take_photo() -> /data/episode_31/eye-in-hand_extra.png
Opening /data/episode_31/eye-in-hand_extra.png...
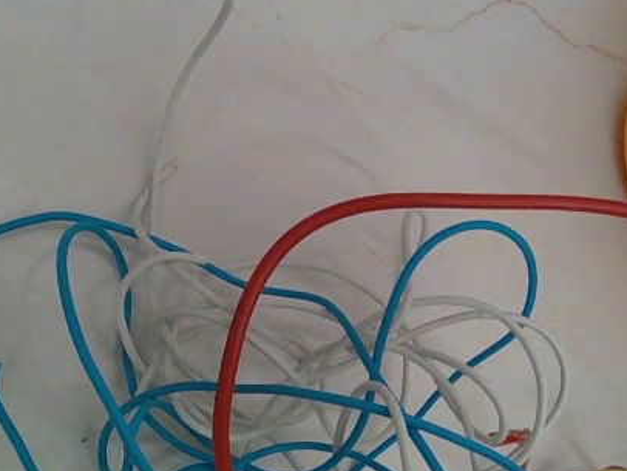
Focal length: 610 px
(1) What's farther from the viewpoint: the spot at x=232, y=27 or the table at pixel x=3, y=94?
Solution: spot at x=232, y=27
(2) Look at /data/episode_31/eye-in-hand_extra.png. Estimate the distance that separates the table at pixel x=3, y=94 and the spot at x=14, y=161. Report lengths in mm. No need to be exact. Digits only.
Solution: 15
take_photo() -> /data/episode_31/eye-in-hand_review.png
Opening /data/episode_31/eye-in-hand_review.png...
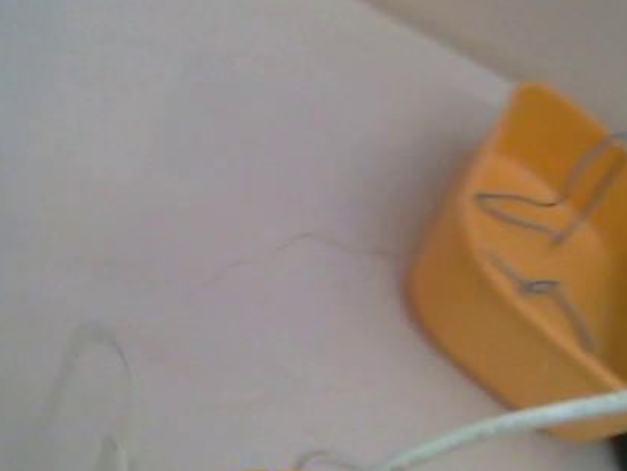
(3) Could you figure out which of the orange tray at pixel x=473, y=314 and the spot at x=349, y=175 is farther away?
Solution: spot at x=349, y=175
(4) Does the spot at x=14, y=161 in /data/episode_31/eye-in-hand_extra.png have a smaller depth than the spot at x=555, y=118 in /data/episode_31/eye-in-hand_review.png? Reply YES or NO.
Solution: YES
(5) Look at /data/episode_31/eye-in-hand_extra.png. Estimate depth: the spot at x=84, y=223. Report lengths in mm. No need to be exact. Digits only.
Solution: 131
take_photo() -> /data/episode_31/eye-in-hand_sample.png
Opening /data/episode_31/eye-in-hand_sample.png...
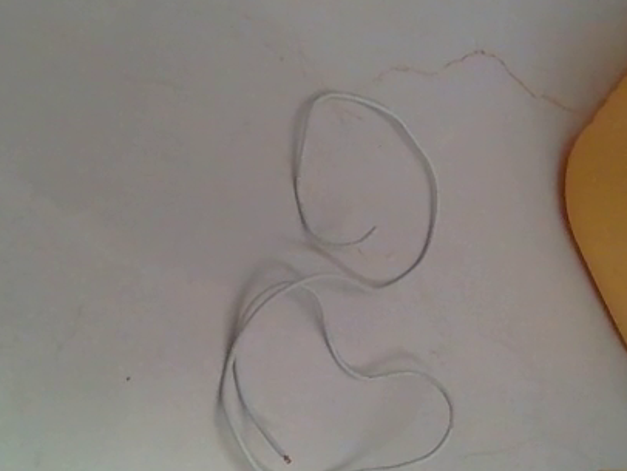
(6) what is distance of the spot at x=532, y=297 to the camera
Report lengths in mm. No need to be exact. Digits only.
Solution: 271
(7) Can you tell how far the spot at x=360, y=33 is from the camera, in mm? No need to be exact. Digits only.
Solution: 225
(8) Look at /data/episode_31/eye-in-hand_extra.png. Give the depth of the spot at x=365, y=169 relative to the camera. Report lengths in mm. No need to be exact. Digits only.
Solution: 179
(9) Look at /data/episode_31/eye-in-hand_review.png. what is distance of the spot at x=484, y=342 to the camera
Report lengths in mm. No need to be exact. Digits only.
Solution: 305
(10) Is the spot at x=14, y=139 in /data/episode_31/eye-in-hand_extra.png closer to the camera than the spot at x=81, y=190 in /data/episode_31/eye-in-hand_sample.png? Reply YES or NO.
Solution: YES
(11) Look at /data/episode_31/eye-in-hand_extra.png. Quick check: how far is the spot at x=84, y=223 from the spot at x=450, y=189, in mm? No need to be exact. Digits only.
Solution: 114
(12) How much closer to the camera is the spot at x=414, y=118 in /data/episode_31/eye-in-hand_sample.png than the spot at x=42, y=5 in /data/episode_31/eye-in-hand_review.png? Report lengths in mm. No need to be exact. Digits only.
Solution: 96
